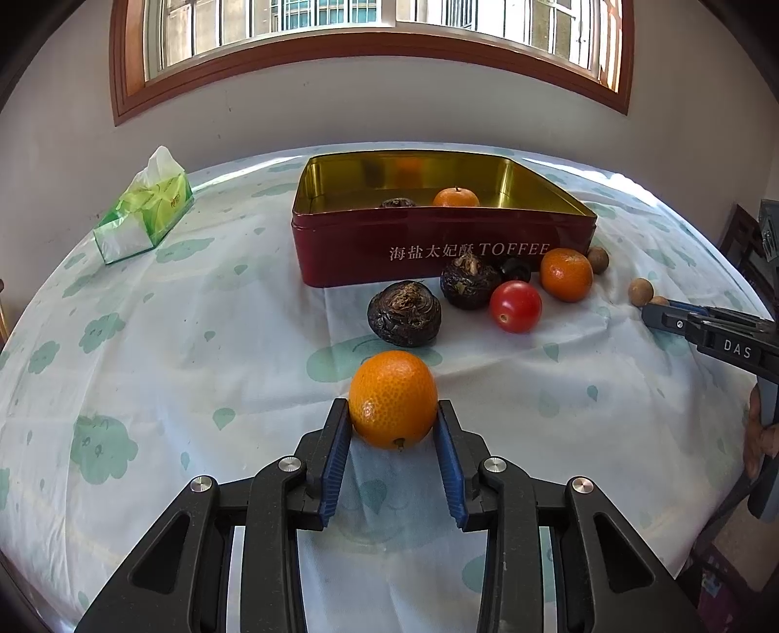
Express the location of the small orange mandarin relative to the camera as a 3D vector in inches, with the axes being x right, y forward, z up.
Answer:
[0.0, 4.0, -0.9]
